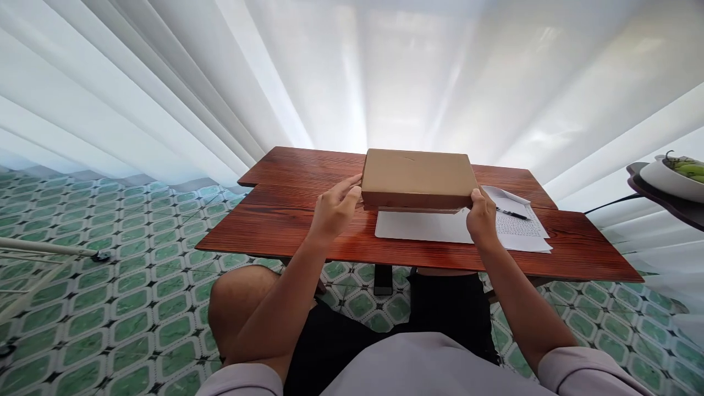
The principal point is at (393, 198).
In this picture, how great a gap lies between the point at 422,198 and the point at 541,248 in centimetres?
37.2

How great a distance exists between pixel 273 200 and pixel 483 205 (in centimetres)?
48.3

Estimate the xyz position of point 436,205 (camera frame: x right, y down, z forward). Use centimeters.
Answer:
(8.3, 1.9, 33.3)

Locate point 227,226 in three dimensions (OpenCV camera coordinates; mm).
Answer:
(-381, 87, 401)

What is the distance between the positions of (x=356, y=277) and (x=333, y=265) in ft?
0.426

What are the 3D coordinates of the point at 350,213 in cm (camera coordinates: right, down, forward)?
(-5.8, 2.9, 24.1)

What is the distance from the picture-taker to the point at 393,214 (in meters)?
0.412

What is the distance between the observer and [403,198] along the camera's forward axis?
0.319 m

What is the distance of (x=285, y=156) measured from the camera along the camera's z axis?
0.585 meters

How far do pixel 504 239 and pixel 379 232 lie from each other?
32.2 centimetres

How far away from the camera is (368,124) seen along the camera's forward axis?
0.564 m

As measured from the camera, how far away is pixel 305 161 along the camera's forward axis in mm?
551

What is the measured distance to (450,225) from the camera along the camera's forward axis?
1.425 feet

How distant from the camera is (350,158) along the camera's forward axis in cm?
52.6

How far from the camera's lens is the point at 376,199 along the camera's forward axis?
12.68 inches

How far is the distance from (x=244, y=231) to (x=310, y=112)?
0.497 m

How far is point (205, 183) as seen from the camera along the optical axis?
3.513 feet

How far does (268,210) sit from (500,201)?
64.1 cm
